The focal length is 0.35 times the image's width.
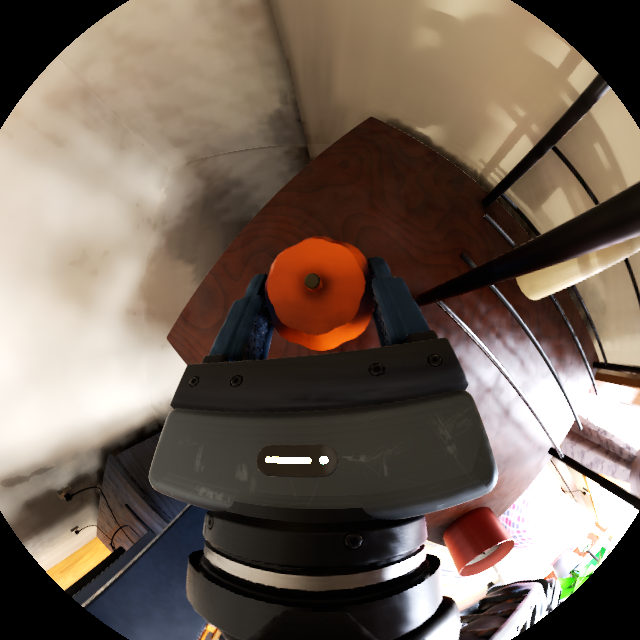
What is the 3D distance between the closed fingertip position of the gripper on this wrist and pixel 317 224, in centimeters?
9.9

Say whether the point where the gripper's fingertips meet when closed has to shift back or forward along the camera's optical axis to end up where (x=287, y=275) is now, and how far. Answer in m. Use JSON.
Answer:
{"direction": "back", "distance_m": 0.028}

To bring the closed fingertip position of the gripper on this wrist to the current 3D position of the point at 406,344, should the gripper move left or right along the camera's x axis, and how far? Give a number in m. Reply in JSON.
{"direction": "right", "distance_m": 0.027}

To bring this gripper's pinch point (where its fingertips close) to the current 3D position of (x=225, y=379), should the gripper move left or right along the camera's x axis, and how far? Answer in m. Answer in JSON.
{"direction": "left", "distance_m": 0.030}

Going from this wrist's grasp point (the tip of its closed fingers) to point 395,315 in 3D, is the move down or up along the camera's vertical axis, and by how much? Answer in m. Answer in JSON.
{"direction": "down", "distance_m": 0.024}

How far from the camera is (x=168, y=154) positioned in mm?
211

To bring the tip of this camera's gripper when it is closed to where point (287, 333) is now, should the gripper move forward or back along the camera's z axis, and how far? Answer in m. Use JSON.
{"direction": "back", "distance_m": 0.019}

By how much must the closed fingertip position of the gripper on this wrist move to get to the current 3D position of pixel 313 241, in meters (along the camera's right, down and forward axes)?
(-0.003, -0.019, -0.029)

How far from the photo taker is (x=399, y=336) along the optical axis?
8.3cm

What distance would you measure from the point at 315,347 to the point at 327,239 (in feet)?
0.22

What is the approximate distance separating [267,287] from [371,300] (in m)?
0.06

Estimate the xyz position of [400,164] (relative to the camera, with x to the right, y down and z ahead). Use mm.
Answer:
(96, -185, 211)

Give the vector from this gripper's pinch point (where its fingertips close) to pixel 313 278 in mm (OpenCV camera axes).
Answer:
(-3, 5, -42)

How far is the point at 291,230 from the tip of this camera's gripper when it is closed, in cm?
10.1

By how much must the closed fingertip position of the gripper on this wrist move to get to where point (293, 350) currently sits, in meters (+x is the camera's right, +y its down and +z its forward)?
(-0.025, 0.055, 0.064)

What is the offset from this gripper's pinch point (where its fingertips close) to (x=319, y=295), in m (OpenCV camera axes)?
(0.000, 0.012, -0.030)

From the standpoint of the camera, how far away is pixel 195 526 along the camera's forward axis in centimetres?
26.7

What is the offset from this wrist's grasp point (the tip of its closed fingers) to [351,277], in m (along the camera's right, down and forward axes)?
(0.018, 0.003, -0.032)

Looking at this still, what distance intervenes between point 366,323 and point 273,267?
0.214ft

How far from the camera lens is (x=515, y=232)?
192 mm
